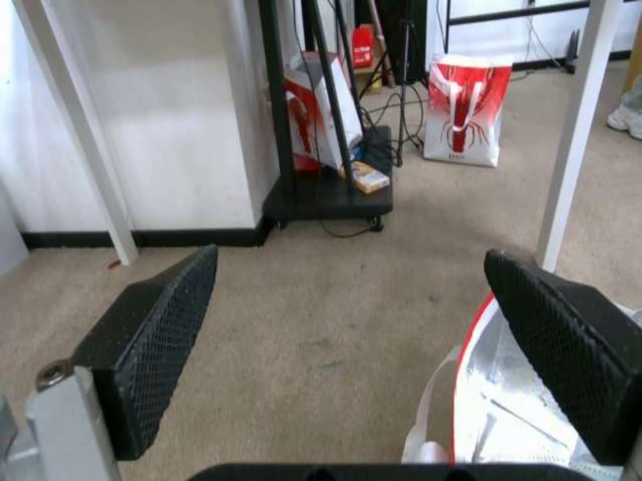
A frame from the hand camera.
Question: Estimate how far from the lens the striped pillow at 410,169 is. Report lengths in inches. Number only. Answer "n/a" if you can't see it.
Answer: n/a

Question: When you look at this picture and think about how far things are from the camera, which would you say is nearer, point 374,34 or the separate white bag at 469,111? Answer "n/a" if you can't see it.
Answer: separate white bag at 469,111

